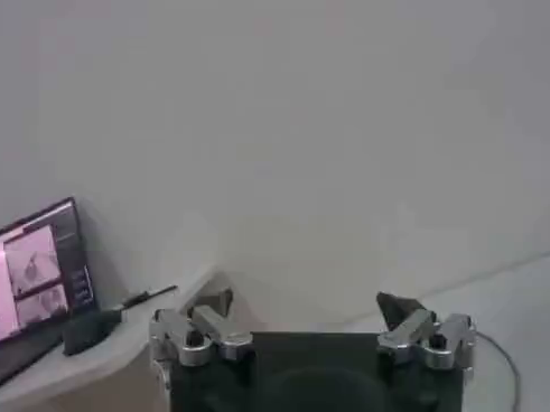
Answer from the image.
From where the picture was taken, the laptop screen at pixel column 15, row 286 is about 795 millimeters away.
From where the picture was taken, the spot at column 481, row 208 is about 635 millimeters away.
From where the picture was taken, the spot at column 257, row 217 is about 720 millimeters away.
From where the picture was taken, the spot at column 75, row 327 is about 528 millimeters away.
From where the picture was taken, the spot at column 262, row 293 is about 747 millimeters away.
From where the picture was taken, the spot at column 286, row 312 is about 745 millimeters away.
